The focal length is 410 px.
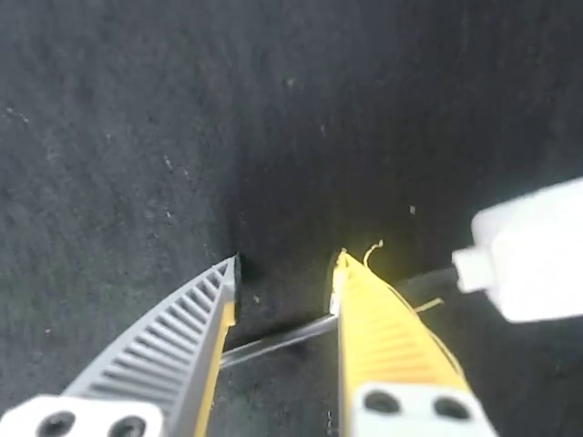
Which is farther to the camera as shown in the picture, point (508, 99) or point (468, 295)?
point (468, 295)

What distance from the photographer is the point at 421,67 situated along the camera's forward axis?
0.10 m

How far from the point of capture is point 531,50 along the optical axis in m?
0.10

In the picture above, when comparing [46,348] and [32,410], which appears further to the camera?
[46,348]

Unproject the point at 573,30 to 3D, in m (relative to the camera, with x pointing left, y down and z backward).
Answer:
(-0.071, -0.044, -0.099)

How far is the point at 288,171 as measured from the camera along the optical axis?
0.11m

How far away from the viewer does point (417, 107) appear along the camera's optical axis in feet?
0.35

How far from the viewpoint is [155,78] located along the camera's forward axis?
104 mm

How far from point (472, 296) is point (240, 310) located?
7.3 cm

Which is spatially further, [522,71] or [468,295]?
[468,295]

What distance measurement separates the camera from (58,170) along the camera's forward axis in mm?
113

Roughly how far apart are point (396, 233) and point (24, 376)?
0.441ft

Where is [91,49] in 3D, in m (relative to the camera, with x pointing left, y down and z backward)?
(0.046, -0.039, -0.101)

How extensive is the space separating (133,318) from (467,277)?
0.10 m

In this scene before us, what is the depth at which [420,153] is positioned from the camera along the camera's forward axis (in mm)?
112

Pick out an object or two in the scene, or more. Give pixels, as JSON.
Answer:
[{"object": "thin black cord", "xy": [274, 340]}]

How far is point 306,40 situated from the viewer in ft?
0.33

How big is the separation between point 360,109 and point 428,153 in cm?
2.3
